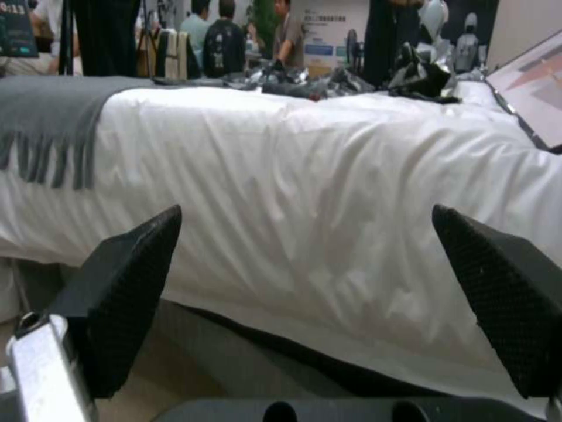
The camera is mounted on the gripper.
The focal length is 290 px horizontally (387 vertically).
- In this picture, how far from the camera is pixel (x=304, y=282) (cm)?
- roughly 45.3 cm
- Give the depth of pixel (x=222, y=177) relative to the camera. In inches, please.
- roughly 18.9 in
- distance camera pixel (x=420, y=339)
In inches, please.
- roughly 15.6 in
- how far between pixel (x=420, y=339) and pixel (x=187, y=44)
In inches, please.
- roughly 91.3 in
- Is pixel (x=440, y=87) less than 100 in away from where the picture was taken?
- yep
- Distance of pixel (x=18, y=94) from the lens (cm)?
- roughly 65.2 cm
